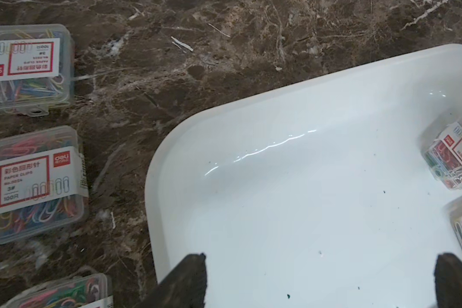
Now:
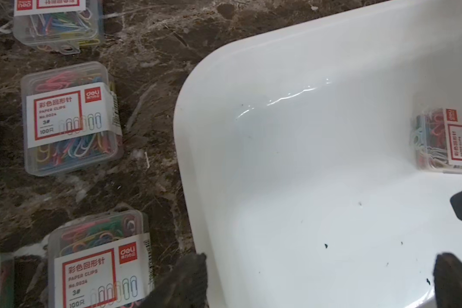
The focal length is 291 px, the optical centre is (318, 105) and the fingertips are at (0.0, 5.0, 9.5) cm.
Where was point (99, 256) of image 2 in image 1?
out of view
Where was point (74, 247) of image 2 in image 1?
out of view
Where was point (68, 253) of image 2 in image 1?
out of view
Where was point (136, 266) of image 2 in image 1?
out of view
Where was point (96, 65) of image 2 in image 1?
[66, 129]
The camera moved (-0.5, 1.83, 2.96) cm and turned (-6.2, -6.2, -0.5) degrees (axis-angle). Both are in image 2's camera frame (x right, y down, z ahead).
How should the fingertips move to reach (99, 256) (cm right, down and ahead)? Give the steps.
Match in image 1: out of view, so can't triangulate
Depth by eye ~ 17.9 cm
Right of the camera ~ -13.5 cm
Down from the camera ~ 8.7 cm
Offset = (right, down, depth) - fingertips = (-13.5, 8.7, 17.9) - (0.0, 5.0, 9.5) = (-13.5, 3.7, 8.4) cm
If I closed now, would that point be between the fingertips? no
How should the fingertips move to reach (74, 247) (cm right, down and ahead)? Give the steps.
Match in image 1: out of view, so can't triangulate
Depth by eye ~ 18.0 cm
Right of the camera ~ -15.2 cm
Down from the camera ~ 8.2 cm
Offset = (right, down, depth) - fingertips = (-15.2, 8.2, 18.0) - (0.0, 5.0, 9.5) = (-15.2, 3.2, 8.5) cm
If I closed now, would that point be between the fingertips? no
